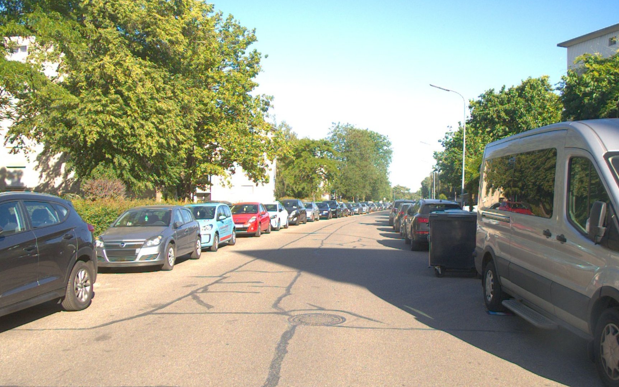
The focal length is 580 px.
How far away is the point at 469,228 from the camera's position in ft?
39.1

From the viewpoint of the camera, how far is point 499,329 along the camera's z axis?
718cm

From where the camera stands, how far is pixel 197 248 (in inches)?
623

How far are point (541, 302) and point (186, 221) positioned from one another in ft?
34.2

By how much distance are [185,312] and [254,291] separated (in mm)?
1891

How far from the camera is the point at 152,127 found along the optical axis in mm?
32495

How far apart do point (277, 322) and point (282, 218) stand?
2419cm

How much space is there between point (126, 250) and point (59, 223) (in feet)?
15.0

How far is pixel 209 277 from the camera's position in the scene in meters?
12.1

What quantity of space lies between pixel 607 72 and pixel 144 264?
11.4 metres

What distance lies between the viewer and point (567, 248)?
5799 mm

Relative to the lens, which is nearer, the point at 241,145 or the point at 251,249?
the point at 251,249

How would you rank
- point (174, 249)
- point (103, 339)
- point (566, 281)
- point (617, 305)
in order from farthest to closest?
1. point (174, 249)
2. point (103, 339)
3. point (566, 281)
4. point (617, 305)

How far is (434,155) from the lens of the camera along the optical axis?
45414mm

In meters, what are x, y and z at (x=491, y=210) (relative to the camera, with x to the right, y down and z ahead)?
(2.74, 0.25, 8.66)

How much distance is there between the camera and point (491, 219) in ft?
28.4

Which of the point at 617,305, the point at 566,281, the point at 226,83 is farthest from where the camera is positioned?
the point at 226,83

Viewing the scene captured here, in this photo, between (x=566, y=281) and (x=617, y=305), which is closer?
(x=617, y=305)

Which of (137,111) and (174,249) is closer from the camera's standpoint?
(174,249)

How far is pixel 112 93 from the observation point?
3195cm

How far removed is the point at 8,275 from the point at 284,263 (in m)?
7.90

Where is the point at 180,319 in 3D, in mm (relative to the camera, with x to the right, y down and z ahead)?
(-1700, 1586, 7680)

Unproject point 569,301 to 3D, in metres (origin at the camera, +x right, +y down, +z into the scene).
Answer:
(2.58, 1.02, 5.68)
